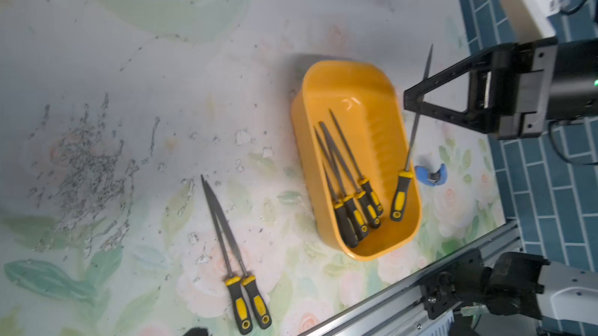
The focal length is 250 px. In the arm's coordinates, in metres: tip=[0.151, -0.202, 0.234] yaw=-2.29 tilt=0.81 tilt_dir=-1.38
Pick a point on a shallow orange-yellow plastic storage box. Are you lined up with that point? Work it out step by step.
Shallow orange-yellow plastic storage box: at (347, 88)
Going straight down, the gripper lands at: (221, 256)
Offset right in the picture: about 0.165 m
Offset up in the picture: about 0.224 m
Picture right, in the arm's axes = (cos(yaw), sin(yaw)) = (cos(-2.29), sin(-2.29)) = (-0.659, -0.752)
Picture up, in the arm's axes = (-sin(yaw), cos(yaw)) = (0.752, -0.659)
Move = offset right * picture right + offset up * picture up = 0.165 * (-0.659, -0.752) + 0.224 * (0.752, -0.659) = (0.060, -0.272) m
Goal = tip + move = (0.151, -0.202) + (0.060, -0.272) = (0.211, -0.474) m
Distance to move = sqrt(0.060^2 + (-0.272)^2) = 0.279 m
Lined up (within 0.02 m)? 0.279 >= 0.02, so no
